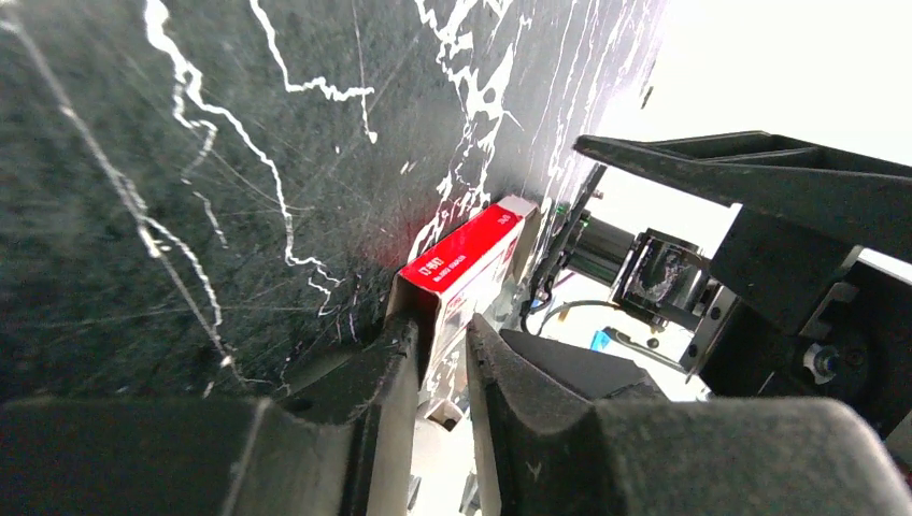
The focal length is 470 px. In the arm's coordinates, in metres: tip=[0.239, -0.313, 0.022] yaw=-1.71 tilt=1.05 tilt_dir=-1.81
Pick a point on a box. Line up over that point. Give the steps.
Box: pixel (447, 285)
Going straight down, the gripper lands at: (440, 317)
Offset right in the image ≈ 0.001 m
Offset up in the image ≈ 0.019 m
Image right, in the arm's axes = (cos(yaw), sin(yaw)) = (cos(-1.71), sin(-1.71)) = (-0.139, -0.990)
Image up, in the arm's axes = (-sin(yaw), cos(yaw)) = (0.990, -0.139)
Move = offset right × image right + offset up × image up = 0.001 × (-0.139, -0.990) + 0.019 × (0.990, -0.139) = (0.019, -0.004) m
Target = tip + move = (0.239, -0.313) + (0.019, -0.004) = (0.258, -0.317) m
Distance to move = √(0.019² + (-0.004)²) = 0.019 m
Already lined up (within 0.02 m)? 0.019 < 0.02, so yes
